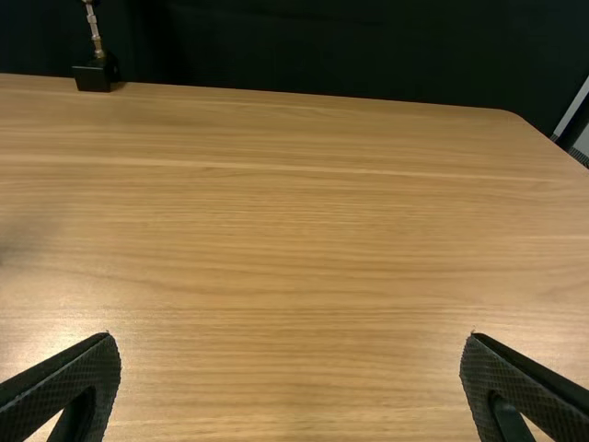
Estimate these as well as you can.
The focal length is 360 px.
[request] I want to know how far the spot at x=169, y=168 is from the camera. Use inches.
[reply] Maybe 15.3in.
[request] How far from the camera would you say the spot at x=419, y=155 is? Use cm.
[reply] Estimated at 46.8cm.
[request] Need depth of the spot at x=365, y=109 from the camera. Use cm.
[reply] That's 56.6cm.
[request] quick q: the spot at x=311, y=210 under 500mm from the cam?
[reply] Yes
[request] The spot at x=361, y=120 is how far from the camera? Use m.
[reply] Maybe 0.533m.
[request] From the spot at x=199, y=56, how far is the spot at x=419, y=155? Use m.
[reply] ~0.441m
